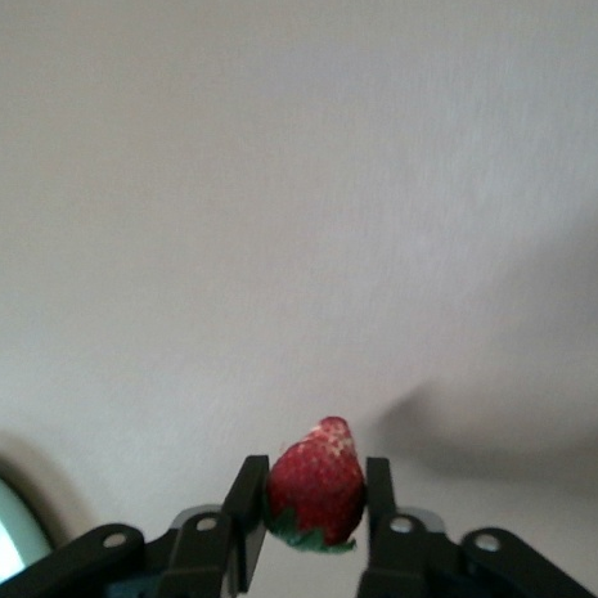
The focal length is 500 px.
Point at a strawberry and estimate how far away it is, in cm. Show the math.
Position in the image: (315, 486)
Opposite edges: (315, 426), (315, 549)
Size in the image = 549 - 426 = 123 px
Physical size ≈ 3.7 cm
Depth = focal length · physical size / size in the image = 500 · 3.7 / 123 = 15.0 cm
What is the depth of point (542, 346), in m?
0.163
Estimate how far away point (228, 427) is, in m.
0.239
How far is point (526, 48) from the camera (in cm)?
15.1
